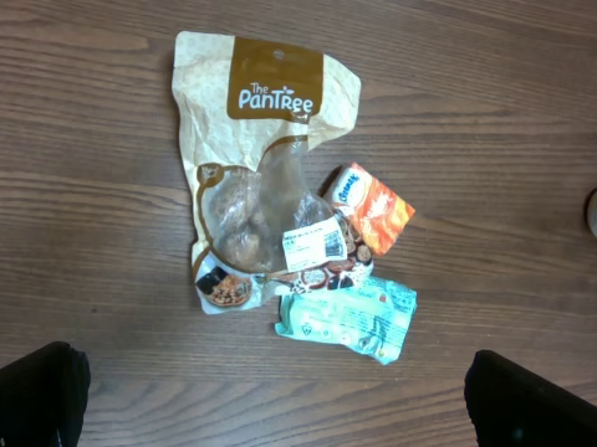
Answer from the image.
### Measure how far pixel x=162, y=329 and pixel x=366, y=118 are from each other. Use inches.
10.4

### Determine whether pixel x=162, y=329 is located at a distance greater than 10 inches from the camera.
yes

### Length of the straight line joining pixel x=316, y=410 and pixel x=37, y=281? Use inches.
10.3

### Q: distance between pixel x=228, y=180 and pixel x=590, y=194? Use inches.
16.2

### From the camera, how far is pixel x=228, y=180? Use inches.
12.4

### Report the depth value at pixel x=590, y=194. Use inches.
18.5

